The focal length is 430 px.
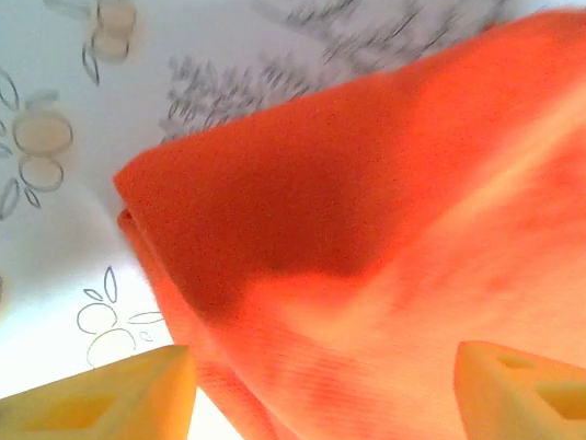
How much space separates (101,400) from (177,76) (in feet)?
0.29

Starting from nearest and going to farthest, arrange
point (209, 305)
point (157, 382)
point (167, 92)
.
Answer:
point (157, 382)
point (209, 305)
point (167, 92)

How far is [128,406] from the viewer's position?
6.9cm

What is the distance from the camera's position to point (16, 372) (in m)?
0.11

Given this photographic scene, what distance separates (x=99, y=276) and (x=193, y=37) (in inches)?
2.87

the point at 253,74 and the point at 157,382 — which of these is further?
the point at 253,74

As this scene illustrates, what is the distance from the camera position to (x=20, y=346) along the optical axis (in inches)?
4.49

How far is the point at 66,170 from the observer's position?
11.4 cm

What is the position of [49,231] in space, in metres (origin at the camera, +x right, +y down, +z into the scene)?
(-0.063, 0.003, 0.114)

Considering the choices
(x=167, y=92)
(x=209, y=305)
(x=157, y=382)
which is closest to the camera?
(x=157, y=382)

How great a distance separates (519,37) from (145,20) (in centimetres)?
10.5

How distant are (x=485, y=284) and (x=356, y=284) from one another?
4.4 cm

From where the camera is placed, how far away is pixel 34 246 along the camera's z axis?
113mm

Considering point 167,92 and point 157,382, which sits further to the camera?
point 167,92

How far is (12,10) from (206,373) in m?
0.11

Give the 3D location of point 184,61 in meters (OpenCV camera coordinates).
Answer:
(-0.031, -0.046, 0.124)

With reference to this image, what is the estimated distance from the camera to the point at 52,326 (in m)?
0.12

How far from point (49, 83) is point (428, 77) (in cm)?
10.2

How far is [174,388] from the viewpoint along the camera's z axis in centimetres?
8.5

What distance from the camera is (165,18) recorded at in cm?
12.1

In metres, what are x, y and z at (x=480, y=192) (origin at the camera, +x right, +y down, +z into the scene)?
(0.053, -0.008, 0.118)

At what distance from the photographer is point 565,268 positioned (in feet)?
0.43
